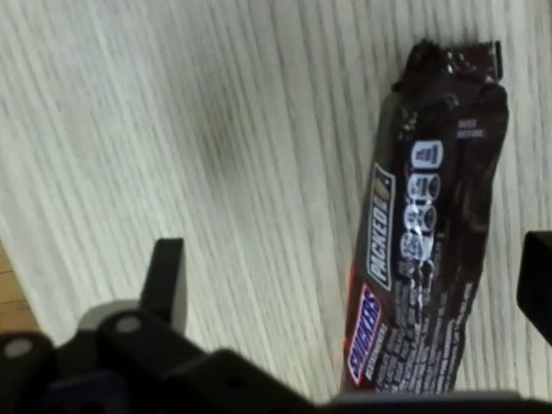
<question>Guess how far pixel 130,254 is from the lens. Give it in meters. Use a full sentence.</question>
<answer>The estimated depth of pixel 130,254 from the camera is 0.200m.</answer>
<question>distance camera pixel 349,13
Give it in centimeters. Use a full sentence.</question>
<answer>Seen from the camera, pixel 349,13 lies at a depth of 16.8cm.</answer>
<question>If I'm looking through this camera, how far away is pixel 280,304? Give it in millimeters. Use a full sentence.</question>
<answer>Along the camera's viewing axis, pixel 280,304 is 210mm out.</answer>
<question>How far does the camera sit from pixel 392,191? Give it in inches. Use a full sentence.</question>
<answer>In camera coordinates, pixel 392,191 has a depth of 6.4in.</answer>
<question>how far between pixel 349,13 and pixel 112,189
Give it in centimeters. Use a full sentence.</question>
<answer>Pixel 349,13 and pixel 112,189 are 8.7cm apart.</answer>
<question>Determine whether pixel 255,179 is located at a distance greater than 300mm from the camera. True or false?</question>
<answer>False.</answer>
